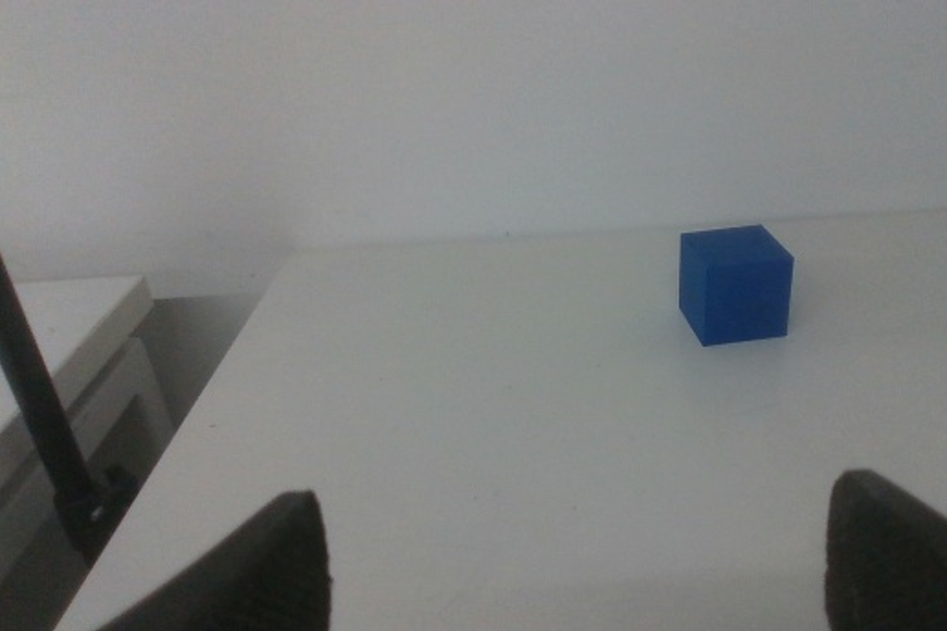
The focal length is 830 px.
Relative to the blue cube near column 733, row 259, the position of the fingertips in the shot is lower.
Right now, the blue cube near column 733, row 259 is 36.1 cm from the gripper tips.
